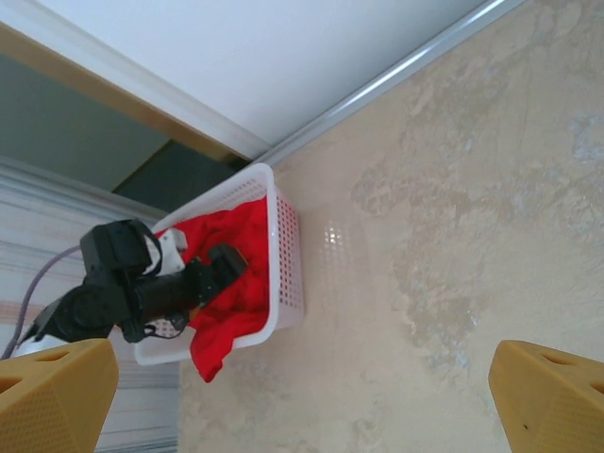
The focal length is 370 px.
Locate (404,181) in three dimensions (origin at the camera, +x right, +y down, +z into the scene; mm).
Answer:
(144, -59, 511)

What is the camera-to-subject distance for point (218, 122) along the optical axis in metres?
0.74

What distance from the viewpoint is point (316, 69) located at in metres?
0.65

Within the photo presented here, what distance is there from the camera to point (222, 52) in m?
0.60

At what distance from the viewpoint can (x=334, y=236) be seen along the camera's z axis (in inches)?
22.24

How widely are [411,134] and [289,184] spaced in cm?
23.3

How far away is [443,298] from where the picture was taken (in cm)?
43.1

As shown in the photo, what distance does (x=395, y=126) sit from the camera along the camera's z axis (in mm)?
549

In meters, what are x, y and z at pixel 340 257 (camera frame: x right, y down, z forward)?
(0.059, 0.048, 0.547)

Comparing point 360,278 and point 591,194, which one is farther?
point 360,278

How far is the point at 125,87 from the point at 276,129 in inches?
11.51

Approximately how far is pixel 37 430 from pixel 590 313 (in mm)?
419

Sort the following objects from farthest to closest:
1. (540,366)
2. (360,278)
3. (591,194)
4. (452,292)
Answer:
(360,278), (452,292), (591,194), (540,366)

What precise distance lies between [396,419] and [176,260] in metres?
0.35

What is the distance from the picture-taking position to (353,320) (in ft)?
1.64

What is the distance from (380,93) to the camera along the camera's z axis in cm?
59.4

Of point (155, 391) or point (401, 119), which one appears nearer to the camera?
point (401, 119)

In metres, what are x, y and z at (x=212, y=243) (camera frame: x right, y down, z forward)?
(-0.149, 0.032, 0.636)

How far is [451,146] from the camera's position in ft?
1.57

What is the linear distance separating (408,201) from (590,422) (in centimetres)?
44.8

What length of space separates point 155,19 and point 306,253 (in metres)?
0.42

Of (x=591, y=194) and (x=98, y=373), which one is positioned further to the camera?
(x=591, y=194)

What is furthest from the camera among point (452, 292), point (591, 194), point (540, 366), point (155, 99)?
point (155, 99)
